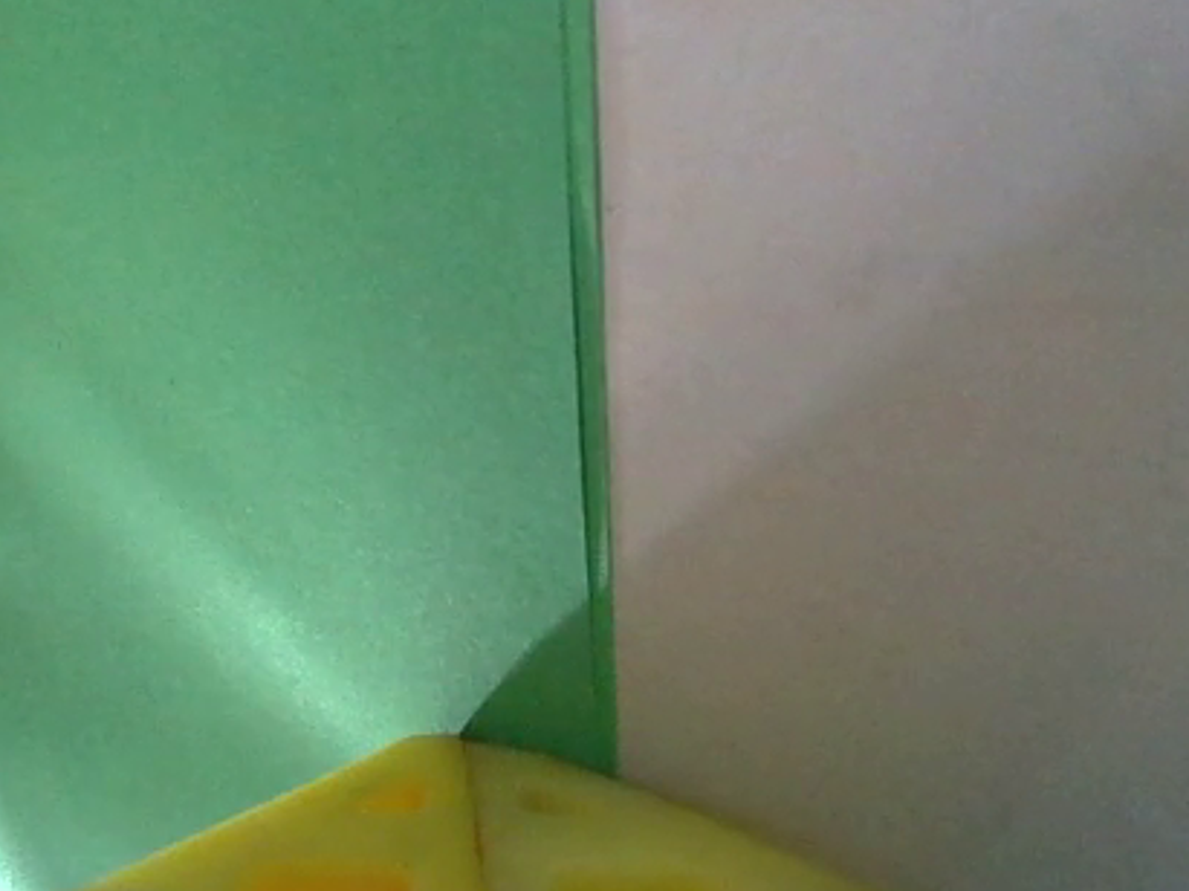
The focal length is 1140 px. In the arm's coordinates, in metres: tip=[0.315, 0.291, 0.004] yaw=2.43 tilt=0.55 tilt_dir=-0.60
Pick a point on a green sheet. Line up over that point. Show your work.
Green sheet: at (203, 310)
Going straight down, the gripper lands at: (488, 791)
Error right in the image ≈ -0.021 m
Error up in the image ≈ 0.040 m
Image right, in the arm's axes = (cos(yaw), sin(yaw)) = (cos(2.43), sin(2.43)) = (-0.757, 0.653)
Image up, in the arm's axes = (-sin(yaw), cos(yaw)) = (-0.653, -0.757)
Move = error right · image right + error up · image up = -0.021 · (-0.757, 0.653) + 0.040 · (-0.653, -0.757) = (-0.010, -0.044) m
Goal = tip + move = (0.315, 0.291) + (-0.010, -0.044) = (0.305, 0.247) m
Length of the move = √((-0.010)² + (-0.044)²) = 0.045 m
Lined up before moving (within 0.02 m)? 0.045 ≥ 0.02, so no
